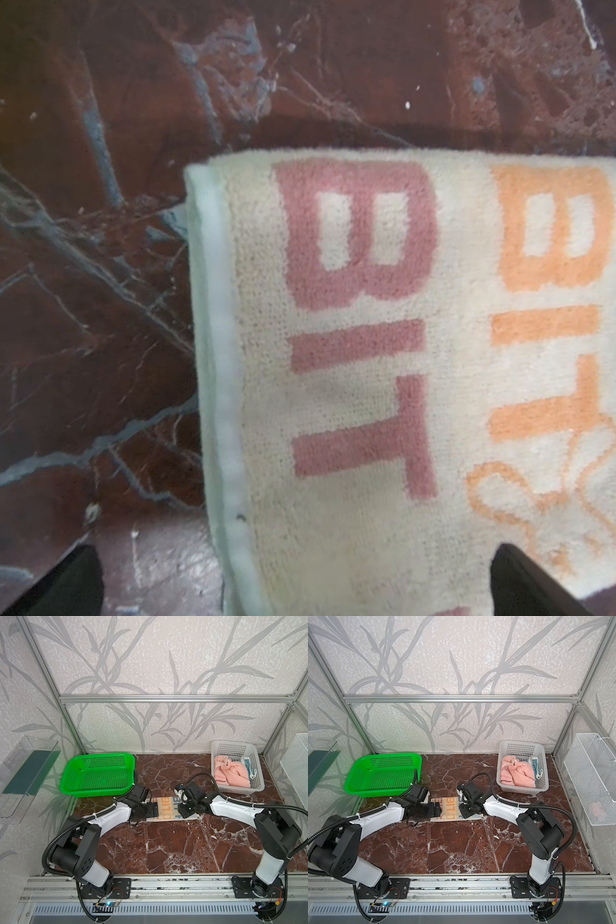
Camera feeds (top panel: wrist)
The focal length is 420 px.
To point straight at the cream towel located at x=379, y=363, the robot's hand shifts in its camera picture up.
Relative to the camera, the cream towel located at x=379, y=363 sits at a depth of 11.6 centimetres.
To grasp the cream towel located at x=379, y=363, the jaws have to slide right.
